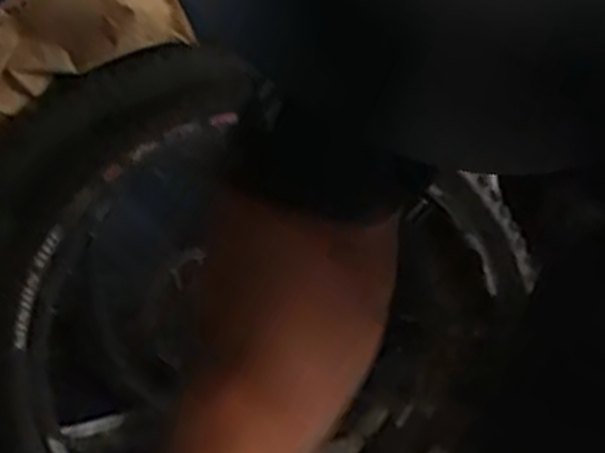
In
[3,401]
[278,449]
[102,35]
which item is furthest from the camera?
[3,401]

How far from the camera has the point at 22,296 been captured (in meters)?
1.098

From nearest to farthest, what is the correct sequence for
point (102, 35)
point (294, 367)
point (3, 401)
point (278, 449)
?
point (278, 449) → point (294, 367) → point (102, 35) → point (3, 401)

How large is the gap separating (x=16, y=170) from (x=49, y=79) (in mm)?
116

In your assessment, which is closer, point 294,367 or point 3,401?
point 294,367

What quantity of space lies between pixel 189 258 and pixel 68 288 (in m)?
0.152

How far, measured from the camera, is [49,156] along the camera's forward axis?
1142mm

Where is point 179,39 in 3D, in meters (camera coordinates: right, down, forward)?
(-0.149, -0.222, 1.169)

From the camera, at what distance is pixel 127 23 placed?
1.103 m

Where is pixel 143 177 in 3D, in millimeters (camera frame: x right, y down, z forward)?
(-189, -58, 1140)

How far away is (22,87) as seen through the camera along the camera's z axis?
117.6 cm

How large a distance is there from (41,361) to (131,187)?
0.778 feet

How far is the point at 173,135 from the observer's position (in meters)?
1.132

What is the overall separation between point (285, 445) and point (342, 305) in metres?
0.092

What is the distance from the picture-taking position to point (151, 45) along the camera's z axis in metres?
1.148

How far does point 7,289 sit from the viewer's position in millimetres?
1130

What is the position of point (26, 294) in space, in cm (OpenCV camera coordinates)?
(-32.0, 7.8, 109.8)

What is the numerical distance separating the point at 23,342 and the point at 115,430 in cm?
45.0

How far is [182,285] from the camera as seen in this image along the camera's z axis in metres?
1.256

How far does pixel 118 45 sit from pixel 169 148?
130 mm

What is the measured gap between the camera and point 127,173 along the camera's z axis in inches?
44.78

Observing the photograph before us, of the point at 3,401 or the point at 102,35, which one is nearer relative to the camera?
the point at 102,35
